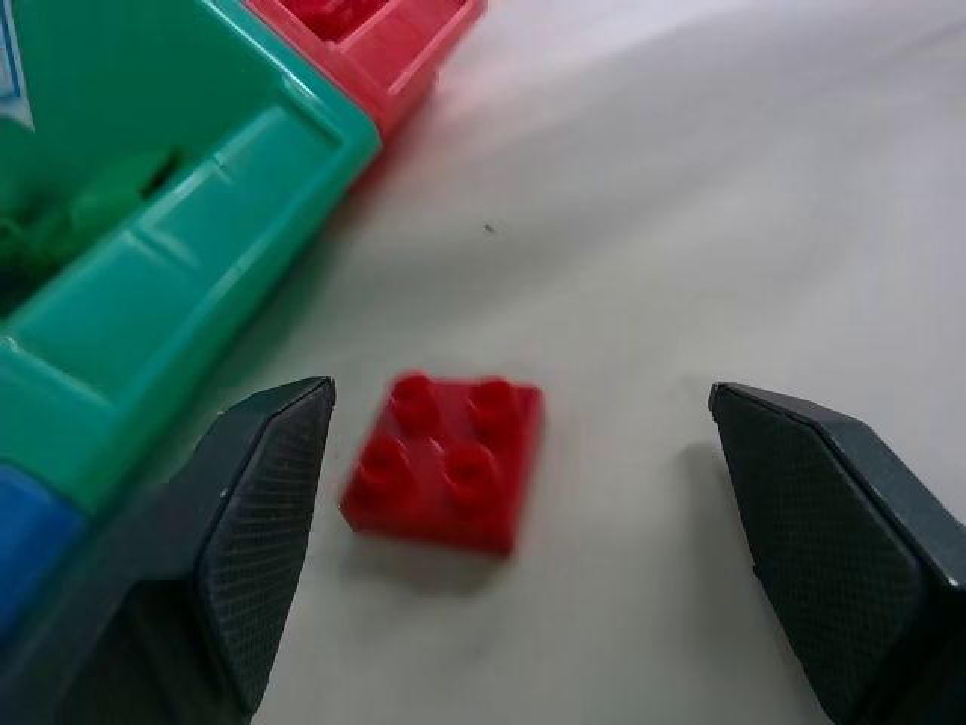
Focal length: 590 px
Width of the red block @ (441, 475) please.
About 31mm.
